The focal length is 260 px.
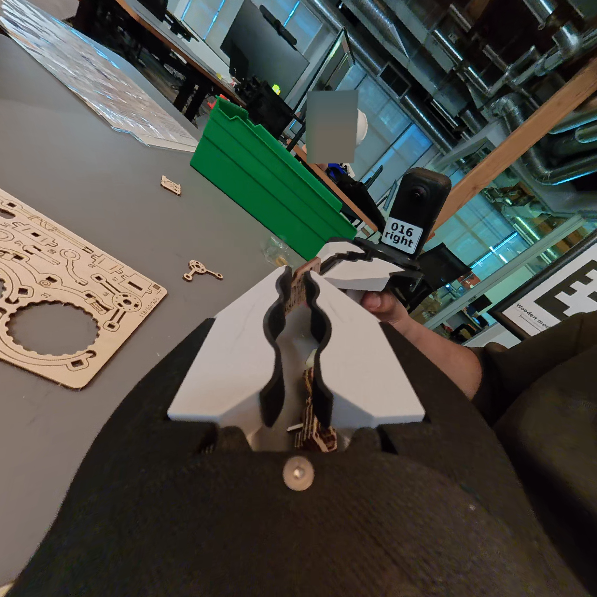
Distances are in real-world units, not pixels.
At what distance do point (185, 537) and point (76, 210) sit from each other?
0.231m

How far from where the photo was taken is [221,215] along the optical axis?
1.172 feet

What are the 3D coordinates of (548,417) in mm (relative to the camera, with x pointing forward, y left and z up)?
(242, -235, -111)

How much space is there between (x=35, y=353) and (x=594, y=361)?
43.1 cm

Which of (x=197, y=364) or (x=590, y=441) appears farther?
(x=590, y=441)

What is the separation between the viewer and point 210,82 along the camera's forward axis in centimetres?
229.0

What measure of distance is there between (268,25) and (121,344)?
22.192ft

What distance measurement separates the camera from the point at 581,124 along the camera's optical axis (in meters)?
2.117

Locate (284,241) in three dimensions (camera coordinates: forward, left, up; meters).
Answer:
(0.460, 0.023, 0.100)

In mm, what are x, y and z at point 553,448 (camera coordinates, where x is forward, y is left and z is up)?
(219, -216, -126)

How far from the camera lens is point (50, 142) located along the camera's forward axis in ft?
0.730

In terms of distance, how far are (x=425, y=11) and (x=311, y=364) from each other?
202.84 inches

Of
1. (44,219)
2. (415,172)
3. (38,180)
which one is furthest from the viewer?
(415,172)

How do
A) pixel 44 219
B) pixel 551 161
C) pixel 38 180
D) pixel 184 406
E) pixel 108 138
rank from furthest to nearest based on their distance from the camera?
1. pixel 551 161
2. pixel 108 138
3. pixel 38 180
4. pixel 44 219
5. pixel 184 406

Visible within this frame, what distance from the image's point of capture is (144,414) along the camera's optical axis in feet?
0.214

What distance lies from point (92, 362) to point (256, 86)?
12.702 ft

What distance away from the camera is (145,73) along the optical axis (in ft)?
11.406

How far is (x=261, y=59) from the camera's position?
16.097 ft

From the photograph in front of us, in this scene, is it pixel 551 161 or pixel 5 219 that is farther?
pixel 551 161

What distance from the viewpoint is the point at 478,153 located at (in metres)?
4.242

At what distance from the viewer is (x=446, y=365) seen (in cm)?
35.3

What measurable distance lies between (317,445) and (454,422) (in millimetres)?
119

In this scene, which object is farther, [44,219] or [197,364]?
[44,219]
